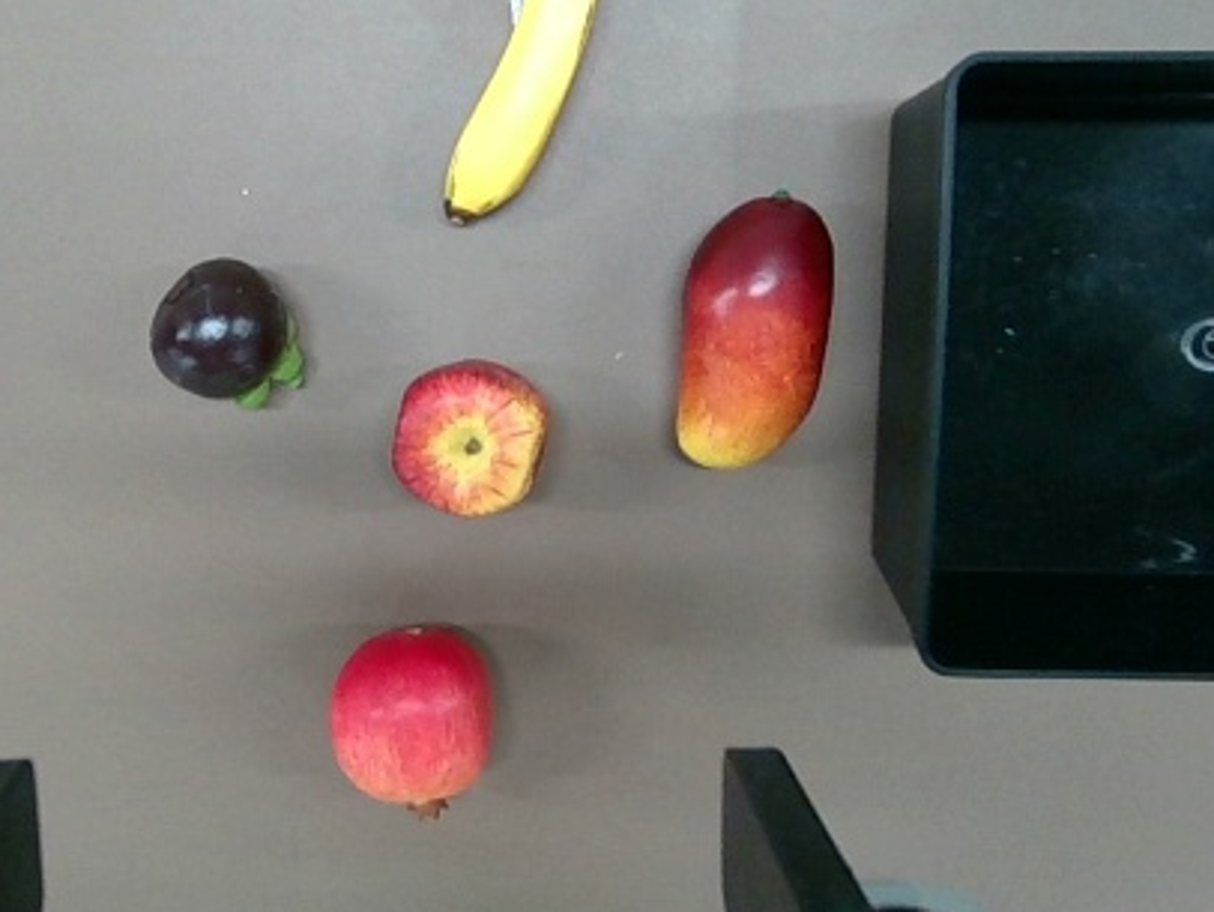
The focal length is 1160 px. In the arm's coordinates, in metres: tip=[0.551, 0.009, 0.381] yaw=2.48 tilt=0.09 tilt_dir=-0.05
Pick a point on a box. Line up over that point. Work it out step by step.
Box: pixel (931, 360)
Spot straight below the gripper: (499, 372)
Error right in the picture ≈ 0.162 m
Error up in the picture ≈ 0.016 m
Picture right, in the arm's axes = (cos(yaw), sin(yaw)) = (cos(2.48), sin(2.48)) = (-0.789, 0.614)
Picture up, in the arm's axes = (-sin(yaw), cos(yaw)) = (-0.614, -0.789)
Move = error right * picture right + error up * picture up = 0.162 * (-0.789, 0.614) + 0.016 * (-0.614, -0.789) = (-0.138, 0.087) m
New position = tip + move = (0.551, 0.009) + (-0.138, 0.087) = (0.413, 0.096) m
Length of the move = sqrt((-0.138)^2 + 0.087^2) = 0.163 m
Lined up before moving (within 0.02 m)? 0.163 >= 0.02, so no
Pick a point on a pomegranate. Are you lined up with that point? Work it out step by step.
Pomegranate: pixel (417, 716)
Spot straight below the gripper: (499, 372)
Error right in the picture ≈ -0.036 m
Error up in the picture ≈ -0.147 m
Picture right, in the arm's axes = (cos(yaw), sin(yaw)) = (cos(2.48), sin(2.48)) = (-0.789, 0.614)
Picture up, in the arm's axes = (-sin(yaw), cos(yaw)) = (-0.614, -0.789)
Move = error right * picture right + error up * picture up = -0.036 * (-0.789, 0.614) + (-0.147) * (-0.614, -0.789) = (0.119, 0.094) m
New position = tip + move = (0.551, 0.009) + (0.119, 0.094) = (0.670, 0.103) m
Length of the move = sqrt(0.119^2 + 0.094^2) = 0.152 m
Lined up (within 0.02 m)? 0.152 >= 0.02, so no
